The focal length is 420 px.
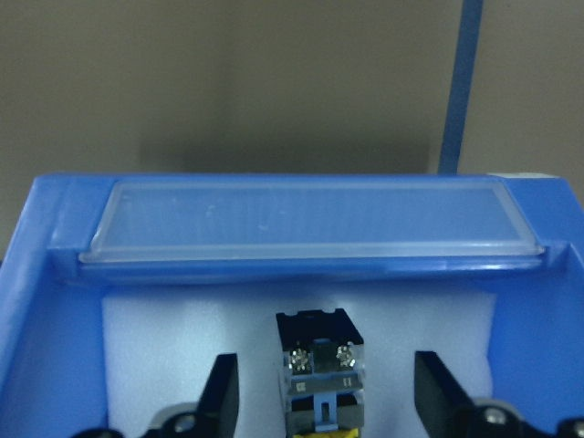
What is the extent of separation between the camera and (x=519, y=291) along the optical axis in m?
0.172

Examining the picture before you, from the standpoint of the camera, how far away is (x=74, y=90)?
19.1 cm

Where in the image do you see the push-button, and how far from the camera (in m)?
[319,365], 0.155 m

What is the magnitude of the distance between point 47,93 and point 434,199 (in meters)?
0.173

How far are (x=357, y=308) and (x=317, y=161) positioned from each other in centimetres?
7.3

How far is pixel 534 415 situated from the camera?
0.167 m

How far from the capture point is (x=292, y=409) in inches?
6.13

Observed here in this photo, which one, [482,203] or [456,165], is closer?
[482,203]

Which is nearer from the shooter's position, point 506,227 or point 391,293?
point 506,227

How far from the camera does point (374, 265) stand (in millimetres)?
142

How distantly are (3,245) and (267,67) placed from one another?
0.149 metres

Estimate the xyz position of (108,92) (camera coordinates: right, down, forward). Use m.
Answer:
(-0.084, -0.057, 0.193)

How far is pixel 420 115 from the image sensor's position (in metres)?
0.207

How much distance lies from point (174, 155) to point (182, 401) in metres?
0.109

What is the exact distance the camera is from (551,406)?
15.8cm

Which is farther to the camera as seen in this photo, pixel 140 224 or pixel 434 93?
pixel 434 93

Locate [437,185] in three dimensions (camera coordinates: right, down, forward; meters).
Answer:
(0.054, -0.013, 0.160)

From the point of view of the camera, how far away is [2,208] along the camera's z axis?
196mm
